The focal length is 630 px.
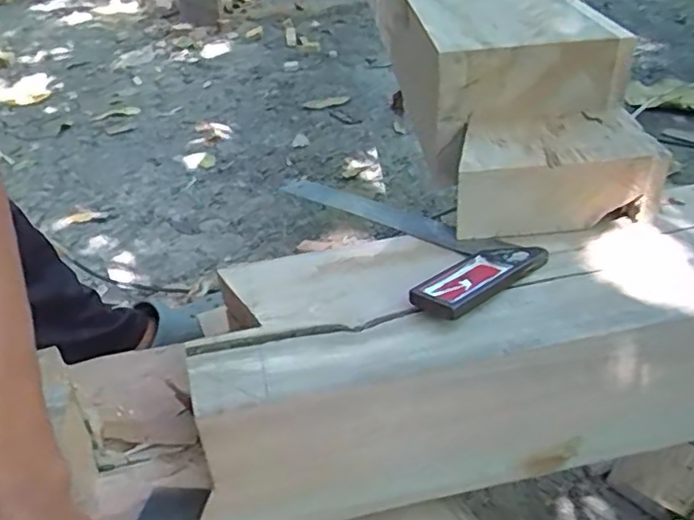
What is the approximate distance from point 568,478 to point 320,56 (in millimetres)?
1601

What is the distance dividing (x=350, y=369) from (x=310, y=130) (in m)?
1.194

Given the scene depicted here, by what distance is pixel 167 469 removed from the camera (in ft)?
1.444

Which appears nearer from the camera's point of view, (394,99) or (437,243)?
(437,243)

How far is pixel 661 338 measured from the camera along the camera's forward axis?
1.405 ft

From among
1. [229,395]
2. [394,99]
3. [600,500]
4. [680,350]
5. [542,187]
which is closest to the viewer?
[229,395]

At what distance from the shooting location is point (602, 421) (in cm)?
46.4

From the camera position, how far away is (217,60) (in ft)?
6.595

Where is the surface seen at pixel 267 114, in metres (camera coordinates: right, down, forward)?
(-0.204, -0.374, 1.624)

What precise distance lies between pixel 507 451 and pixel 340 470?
12.3cm

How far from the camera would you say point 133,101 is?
1.751m

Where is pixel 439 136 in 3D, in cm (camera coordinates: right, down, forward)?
(8.7, -11.6, 59.4)

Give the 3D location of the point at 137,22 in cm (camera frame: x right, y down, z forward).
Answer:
(-78.8, -89.1, 236.9)

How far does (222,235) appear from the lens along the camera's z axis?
116.8cm

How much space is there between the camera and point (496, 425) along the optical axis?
0.437 m

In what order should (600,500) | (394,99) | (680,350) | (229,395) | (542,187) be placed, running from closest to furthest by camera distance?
1. (229,395)
2. (680,350)
3. (542,187)
4. (600,500)
5. (394,99)

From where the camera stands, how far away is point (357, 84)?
5.883 ft

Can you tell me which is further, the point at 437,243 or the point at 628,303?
the point at 437,243

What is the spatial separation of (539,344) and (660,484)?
0.370 metres

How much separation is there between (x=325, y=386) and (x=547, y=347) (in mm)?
149

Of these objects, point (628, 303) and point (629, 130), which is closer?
point (628, 303)

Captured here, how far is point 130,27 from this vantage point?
232.3cm

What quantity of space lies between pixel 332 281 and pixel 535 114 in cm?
24.4
